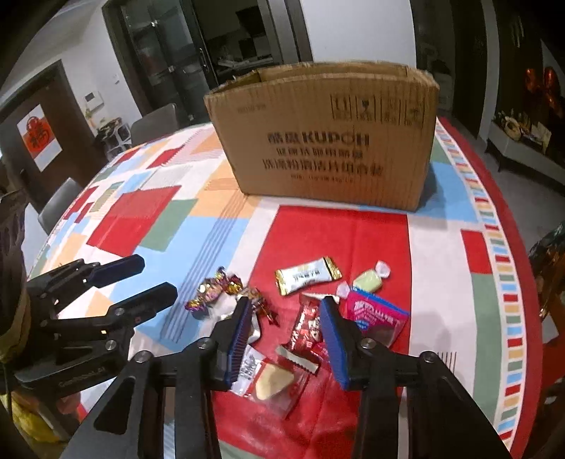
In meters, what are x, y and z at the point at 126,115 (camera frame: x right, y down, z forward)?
(-1.556, -1.245, 1.417)

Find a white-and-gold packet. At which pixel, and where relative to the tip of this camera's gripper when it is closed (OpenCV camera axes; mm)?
(307,275), offset (18, -7, 64)

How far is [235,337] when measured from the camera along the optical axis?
3.30 inches

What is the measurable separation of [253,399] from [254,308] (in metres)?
0.079

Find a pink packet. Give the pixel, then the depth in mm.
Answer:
[374, 314], 151 mm

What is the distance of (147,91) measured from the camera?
1.303m

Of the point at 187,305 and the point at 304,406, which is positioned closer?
the point at 304,406

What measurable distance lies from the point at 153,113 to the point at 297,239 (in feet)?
3.097

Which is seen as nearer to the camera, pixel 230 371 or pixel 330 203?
pixel 230 371

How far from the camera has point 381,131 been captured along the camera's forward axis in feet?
0.528

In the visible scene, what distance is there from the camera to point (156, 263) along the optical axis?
10.17 inches

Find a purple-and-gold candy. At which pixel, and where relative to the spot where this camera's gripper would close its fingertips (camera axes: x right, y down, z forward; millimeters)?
(211, 291), offset (-73, 10, 71)

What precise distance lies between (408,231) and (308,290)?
127 mm

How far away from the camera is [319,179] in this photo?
0.770 feet

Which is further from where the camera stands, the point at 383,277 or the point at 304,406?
the point at 383,277

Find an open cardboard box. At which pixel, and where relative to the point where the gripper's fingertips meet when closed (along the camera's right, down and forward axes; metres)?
(328, 141), offset (0.039, -0.134, 0.061)

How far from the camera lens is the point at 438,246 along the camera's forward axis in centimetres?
19.0

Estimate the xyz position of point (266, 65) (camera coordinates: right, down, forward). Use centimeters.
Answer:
(-29.2, -261.9, 242.0)

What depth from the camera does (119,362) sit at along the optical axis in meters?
0.073

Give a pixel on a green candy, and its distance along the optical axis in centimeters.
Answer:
(367,280), 17.8 centimeters

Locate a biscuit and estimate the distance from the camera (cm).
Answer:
(272, 380), 14.3 cm

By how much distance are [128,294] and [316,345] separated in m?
0.252

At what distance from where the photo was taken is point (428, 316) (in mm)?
153
